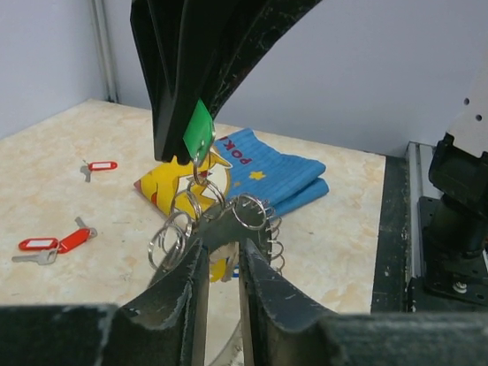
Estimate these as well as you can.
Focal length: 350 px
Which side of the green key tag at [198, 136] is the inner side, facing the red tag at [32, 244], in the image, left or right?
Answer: left
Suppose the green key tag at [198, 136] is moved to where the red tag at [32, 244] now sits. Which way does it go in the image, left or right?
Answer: left
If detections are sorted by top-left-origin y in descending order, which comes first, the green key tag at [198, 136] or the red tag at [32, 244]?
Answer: the red tag
